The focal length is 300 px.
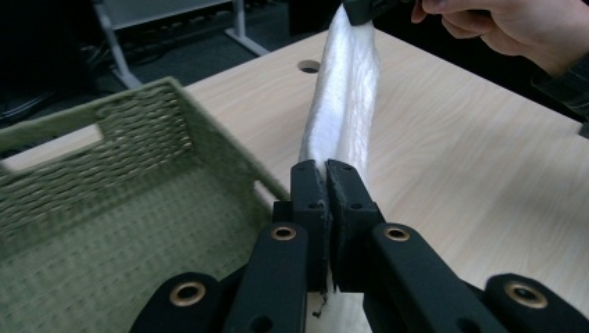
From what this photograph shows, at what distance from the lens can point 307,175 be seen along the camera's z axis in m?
0.101

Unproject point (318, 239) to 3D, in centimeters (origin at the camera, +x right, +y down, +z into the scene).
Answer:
(0.6, 2.0, 8.1)

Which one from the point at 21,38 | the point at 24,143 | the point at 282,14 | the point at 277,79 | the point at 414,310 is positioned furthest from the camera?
the point at 282,14

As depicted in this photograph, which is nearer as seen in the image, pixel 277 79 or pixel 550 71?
pixel 550 71

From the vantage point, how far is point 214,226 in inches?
13.28

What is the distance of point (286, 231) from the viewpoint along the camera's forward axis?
0.074 meters

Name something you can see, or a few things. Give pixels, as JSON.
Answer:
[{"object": "cloth", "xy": [343, 97]}]

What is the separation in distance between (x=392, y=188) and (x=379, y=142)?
0.087 meters

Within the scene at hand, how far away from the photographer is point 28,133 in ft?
0.881

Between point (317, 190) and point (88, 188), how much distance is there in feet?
1.157

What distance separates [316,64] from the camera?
599 mm

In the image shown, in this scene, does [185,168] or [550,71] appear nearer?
[550,71]

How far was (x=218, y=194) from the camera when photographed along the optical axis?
36.4cm

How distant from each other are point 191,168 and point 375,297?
0.350 metres

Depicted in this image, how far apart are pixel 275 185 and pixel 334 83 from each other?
0.322ft

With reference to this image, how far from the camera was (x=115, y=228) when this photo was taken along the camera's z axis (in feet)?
1.078

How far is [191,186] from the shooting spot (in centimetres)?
37.0

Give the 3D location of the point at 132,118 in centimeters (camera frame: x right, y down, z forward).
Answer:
(-17.6, -5.2, 32.6)
